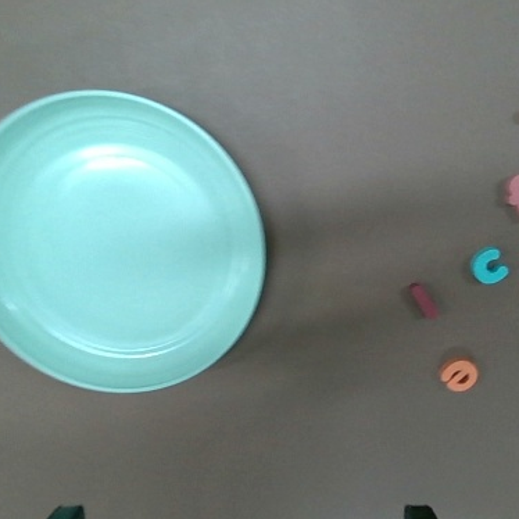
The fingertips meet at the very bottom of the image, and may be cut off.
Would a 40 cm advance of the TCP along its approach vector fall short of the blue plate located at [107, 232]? no
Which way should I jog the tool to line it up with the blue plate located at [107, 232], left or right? left
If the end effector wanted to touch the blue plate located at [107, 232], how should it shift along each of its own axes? 10.6 cm left / 9.9 cm up / 20.5 cm forward
